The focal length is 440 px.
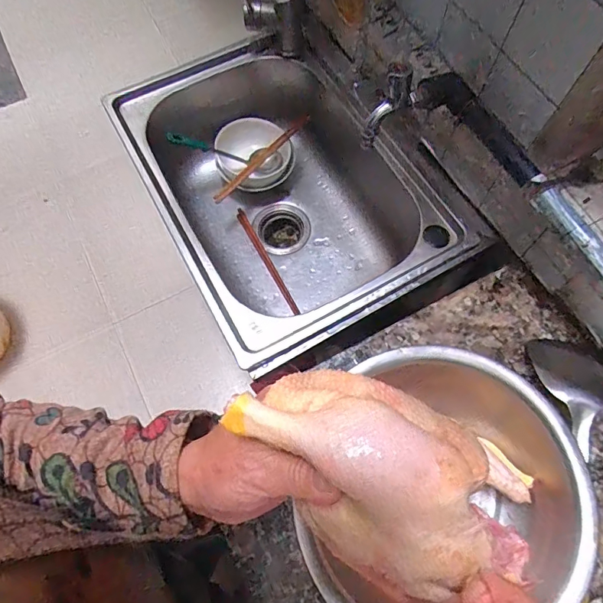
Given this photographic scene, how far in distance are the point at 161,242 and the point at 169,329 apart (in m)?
0.305

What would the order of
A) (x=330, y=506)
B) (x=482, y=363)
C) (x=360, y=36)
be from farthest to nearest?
(x=360, y=36) > (x=482, y=363) > (x=330, y=506)

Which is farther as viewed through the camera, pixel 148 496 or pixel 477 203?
pixel 477 203

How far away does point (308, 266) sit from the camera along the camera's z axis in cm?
79.0

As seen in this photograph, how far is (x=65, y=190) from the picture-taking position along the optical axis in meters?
1.455

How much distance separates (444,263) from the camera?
0.594 meters

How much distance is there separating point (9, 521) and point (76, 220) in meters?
1.416

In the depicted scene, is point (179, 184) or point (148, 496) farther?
point (179, 184)

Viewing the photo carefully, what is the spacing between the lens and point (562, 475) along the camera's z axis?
45.9cm

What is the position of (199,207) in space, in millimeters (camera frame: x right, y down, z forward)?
(-193, -177, 826)

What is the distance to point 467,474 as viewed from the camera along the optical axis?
18.8 cm

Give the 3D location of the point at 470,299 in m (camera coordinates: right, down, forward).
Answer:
(0.218, -0.002, 0.563)

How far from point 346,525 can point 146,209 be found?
4.852 ft

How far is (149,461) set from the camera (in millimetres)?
268

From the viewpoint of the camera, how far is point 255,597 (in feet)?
1.488

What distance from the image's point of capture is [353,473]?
0.188m

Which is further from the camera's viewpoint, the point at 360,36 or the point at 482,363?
the point at 360,36

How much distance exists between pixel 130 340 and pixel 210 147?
2.527 ft

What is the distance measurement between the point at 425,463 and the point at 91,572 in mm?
224

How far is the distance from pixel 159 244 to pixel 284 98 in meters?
0.817

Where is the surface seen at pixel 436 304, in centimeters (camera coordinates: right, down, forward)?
(17.4, 0.4, 56.3)

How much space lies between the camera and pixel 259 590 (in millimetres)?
456

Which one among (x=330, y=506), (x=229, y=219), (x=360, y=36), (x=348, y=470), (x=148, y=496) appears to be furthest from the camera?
(x=229, y=219)
